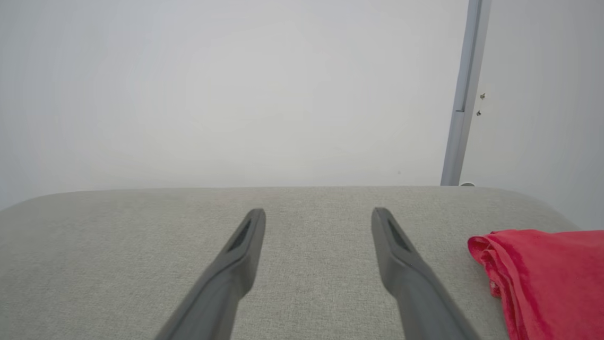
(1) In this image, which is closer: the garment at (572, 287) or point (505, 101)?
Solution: The garment at (572, 287)
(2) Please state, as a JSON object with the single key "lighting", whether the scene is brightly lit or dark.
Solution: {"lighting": "brightly lit"}
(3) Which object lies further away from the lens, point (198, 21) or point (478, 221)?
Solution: Point (198, 21)
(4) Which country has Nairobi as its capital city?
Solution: Nairobi is the capital city of Kenya.
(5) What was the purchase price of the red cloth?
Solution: The purchase price of the red cloth cannot be determined from the photo.
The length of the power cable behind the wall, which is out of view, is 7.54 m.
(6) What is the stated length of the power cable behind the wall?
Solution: The stated length of the power cable is 7.54 m.
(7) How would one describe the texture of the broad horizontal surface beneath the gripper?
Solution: Finely speckled grey
